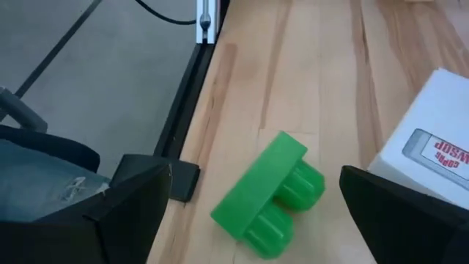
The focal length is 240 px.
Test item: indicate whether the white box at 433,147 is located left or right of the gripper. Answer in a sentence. Horizontally, the white box at 433,147 is offset from the gripper to the right.
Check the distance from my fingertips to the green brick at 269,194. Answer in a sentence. The distance from the fingertips to the green brick at 269,194 is 1.8 centimeters.
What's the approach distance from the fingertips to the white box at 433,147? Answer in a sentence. The gripper's remaining advance to be level with the white box at 433,147 is 3.0 centimeters.
